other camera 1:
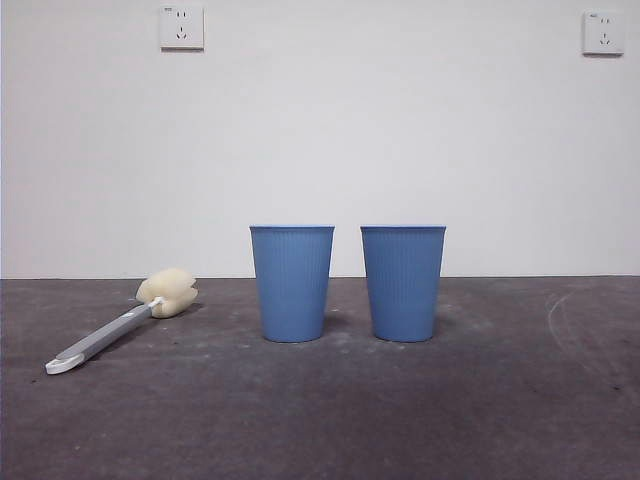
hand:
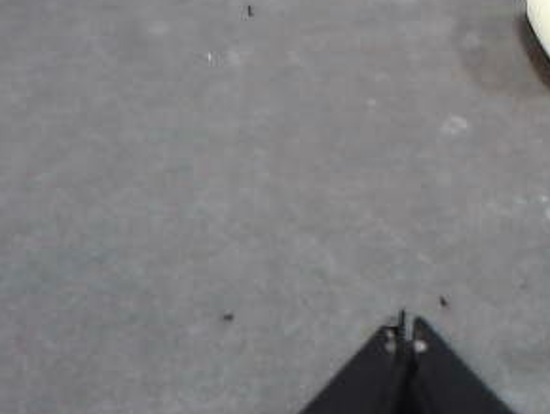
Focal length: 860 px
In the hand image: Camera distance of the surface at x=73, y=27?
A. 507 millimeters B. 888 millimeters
A
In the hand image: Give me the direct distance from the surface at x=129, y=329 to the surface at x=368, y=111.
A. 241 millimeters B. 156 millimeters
B
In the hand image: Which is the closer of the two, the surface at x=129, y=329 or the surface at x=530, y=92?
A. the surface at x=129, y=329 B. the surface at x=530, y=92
A
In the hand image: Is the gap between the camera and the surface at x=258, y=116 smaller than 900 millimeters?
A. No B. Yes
B
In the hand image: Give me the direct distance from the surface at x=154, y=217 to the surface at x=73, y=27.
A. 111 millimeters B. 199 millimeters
B
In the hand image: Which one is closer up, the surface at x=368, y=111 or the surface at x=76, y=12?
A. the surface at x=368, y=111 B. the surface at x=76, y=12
A
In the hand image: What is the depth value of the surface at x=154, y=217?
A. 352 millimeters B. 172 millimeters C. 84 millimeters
A
